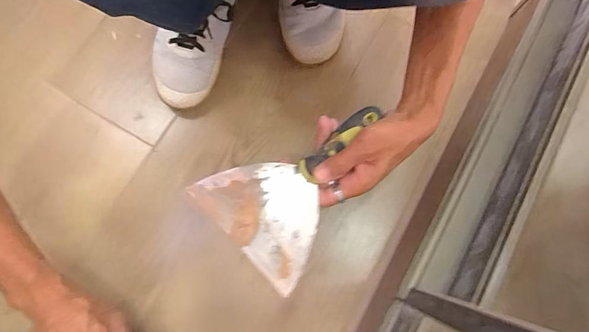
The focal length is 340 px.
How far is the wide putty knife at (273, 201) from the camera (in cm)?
35.5
